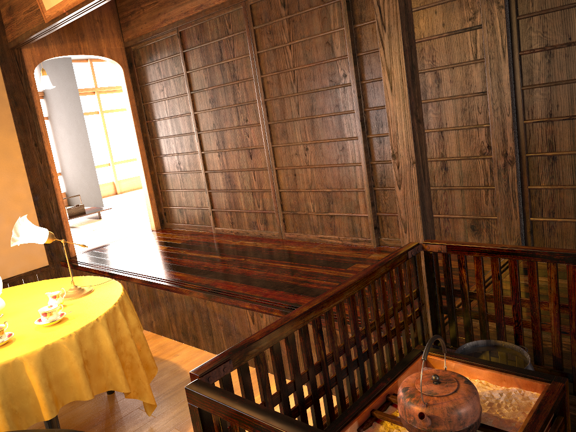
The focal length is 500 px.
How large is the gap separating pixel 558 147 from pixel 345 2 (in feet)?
5.44

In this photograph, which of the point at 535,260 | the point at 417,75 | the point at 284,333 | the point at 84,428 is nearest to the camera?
the point at 284,333

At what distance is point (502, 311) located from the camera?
1.83 meters

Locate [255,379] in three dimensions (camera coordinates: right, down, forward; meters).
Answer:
(-0.19, 1.06, 2.96)

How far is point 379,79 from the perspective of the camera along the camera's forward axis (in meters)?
3.42

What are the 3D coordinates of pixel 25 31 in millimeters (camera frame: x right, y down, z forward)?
(-2209, -1426, 4188)

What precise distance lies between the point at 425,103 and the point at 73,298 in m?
2.43

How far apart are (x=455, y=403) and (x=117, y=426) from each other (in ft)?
7.14

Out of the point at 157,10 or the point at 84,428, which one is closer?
the point at 84,428

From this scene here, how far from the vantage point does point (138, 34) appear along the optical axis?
508cm

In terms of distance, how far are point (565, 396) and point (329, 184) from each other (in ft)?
8.93

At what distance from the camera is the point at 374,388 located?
1.37 meters

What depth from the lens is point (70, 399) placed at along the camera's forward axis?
223 centimetres

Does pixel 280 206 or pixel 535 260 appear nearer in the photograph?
pixel 535 260

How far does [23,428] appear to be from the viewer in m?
2.10

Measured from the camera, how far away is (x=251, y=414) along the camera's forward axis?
1.00 meters

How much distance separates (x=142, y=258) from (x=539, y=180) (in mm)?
3236

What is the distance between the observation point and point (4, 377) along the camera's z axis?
2049 millimetres

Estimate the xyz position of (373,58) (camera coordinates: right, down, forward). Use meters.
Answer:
(0.59, -0.99, 3.43)

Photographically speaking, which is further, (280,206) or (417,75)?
(280,206)

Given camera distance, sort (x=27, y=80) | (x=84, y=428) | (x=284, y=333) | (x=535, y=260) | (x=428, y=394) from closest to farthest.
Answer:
(x=428, y=394)
(x=284, y=333)
(x=535, y=260)
(x=84, y=428)
(x=27, y=80)

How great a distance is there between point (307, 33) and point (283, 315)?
2.09 meters

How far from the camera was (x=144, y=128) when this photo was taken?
5.48 m
